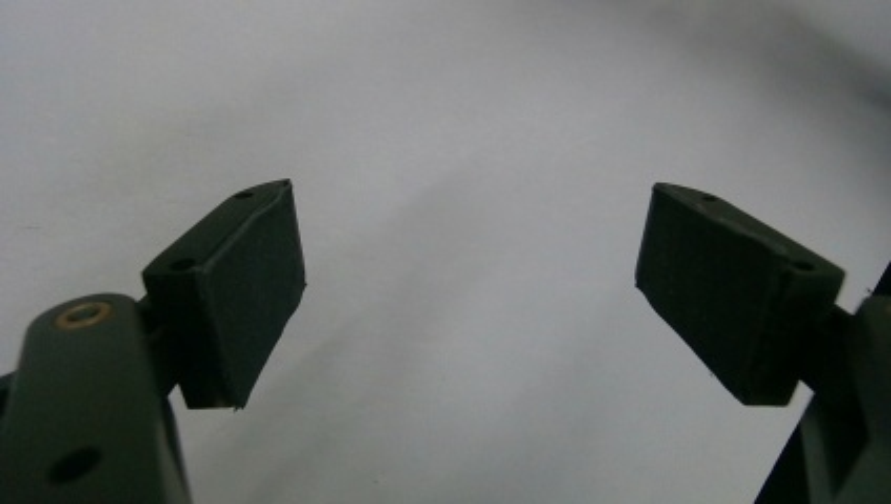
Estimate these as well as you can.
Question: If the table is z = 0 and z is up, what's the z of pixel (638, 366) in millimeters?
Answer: 0 mm.

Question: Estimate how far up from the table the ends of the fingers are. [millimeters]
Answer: 63 mm.

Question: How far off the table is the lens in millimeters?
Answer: 157 mm.

